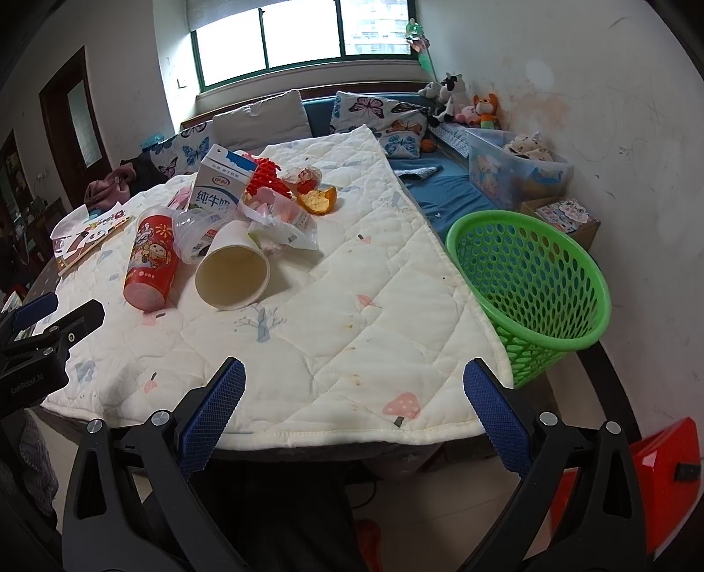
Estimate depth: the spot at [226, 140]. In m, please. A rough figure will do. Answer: 1.42 m
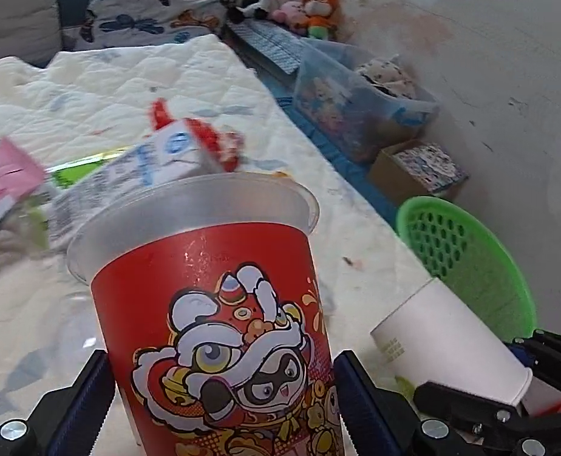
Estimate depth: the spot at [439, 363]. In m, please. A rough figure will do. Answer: 0.17 m
